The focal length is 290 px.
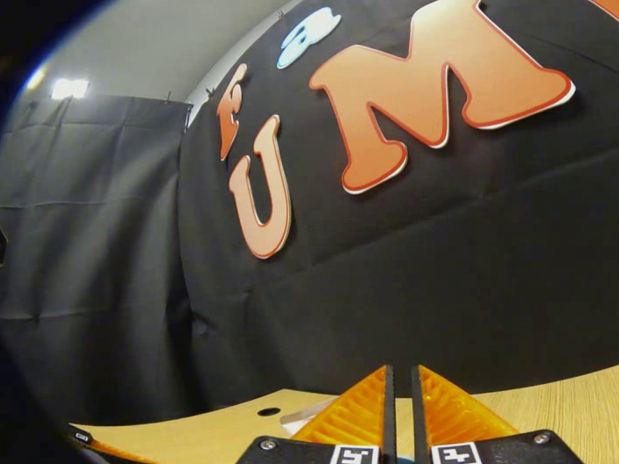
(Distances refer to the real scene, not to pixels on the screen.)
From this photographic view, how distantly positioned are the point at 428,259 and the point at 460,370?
0.176 m

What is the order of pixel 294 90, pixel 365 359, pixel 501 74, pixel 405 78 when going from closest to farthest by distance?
pixel 501 74, pixel 405 78, pixel 365 359, pixel 294 90

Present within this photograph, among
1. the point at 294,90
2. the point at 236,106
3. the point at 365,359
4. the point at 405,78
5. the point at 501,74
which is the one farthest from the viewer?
the point at 236,106

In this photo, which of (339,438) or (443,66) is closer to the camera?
(339,438)

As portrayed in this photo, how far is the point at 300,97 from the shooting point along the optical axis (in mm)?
501

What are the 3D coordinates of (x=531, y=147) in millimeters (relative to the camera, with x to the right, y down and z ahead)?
(217, -107, 212)

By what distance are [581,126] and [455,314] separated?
0.291 m

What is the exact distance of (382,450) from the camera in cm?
6.4

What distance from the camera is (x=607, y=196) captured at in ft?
0.503

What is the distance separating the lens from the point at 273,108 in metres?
0.581

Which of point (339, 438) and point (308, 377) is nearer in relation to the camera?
point (339, 438)

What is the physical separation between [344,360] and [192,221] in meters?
0.651

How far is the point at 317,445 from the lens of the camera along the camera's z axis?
6.5 centimetres

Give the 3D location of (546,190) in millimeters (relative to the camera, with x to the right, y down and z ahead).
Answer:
(229, -54, 205)

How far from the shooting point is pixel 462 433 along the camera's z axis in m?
0.063

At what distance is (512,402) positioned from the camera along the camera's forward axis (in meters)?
0.208

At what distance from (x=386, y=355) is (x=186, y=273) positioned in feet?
2.140

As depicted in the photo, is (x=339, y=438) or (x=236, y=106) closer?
(x=339, y=438)

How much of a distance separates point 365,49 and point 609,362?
24.09 inches

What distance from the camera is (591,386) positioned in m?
0.139

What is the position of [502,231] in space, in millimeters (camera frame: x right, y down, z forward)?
(199, -3, 246)

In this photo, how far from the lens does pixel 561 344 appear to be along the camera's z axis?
19.0 cm

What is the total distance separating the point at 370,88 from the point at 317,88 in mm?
131
